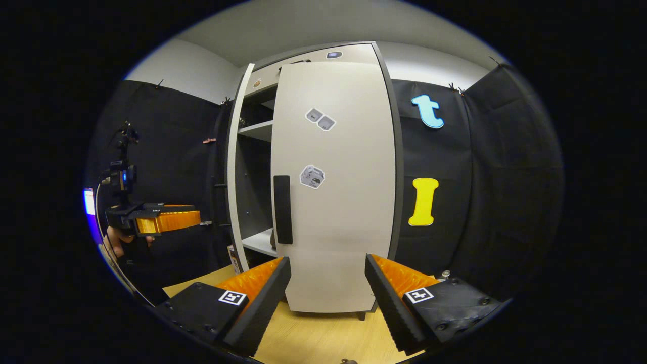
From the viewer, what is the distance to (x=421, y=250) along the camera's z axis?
81.3cm

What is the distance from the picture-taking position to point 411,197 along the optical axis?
82.9cm

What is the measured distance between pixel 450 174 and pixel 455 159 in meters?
0.11

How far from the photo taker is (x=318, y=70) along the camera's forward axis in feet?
1.13

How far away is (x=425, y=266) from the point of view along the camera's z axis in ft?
2.60

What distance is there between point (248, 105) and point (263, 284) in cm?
69.7

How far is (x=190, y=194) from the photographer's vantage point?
0.77m

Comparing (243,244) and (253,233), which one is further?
(253,233)

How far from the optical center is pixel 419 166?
798mm

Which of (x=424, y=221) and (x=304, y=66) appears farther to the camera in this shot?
(x=424, y=221)

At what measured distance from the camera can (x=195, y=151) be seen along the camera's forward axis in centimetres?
80.8

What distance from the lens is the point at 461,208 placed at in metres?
0.71

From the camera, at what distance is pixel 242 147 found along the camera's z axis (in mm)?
547

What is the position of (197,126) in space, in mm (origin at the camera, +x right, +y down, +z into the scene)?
(-919, -496, 809)

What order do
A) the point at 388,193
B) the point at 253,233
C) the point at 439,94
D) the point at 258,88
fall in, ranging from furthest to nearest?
the point at 439,94 > the point at 253,233 > the point at 258,88 > the point at 388,193

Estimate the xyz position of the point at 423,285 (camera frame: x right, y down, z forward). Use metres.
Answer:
(0.064, 0.073, 0.071)

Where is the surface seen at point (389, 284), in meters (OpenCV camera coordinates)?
(0.044, 0.075, 0.083)

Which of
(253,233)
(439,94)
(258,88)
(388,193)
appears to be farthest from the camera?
(439,94)

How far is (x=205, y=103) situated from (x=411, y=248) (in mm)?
1922

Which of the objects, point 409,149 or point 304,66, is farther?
point 409,149

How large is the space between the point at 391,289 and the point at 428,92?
1222 millimetres

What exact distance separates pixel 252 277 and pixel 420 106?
1135mm

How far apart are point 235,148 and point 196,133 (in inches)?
28.14
